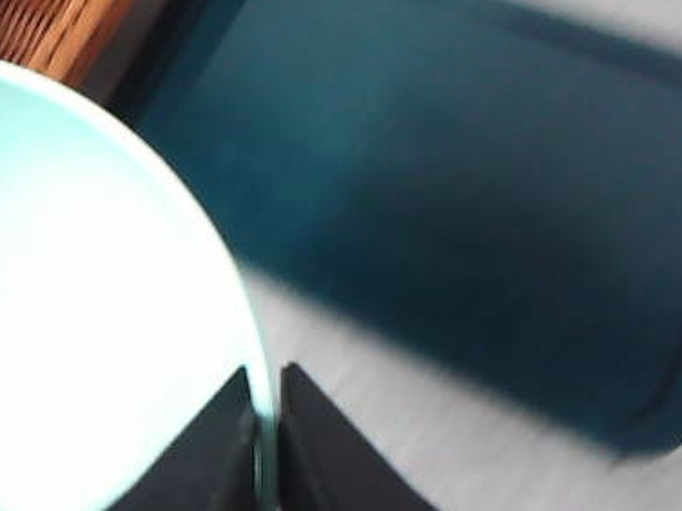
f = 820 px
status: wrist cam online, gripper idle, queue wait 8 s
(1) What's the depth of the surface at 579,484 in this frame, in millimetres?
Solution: 307 mm.
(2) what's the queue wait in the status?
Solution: The queue wait is 8 s.
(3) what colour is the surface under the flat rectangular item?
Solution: It's light grey.
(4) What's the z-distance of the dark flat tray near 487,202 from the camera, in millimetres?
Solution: 331 mm.
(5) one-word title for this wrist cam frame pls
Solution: Tabletop
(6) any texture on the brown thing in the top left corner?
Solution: Yes, it has a ribbed, woven-looking texture.
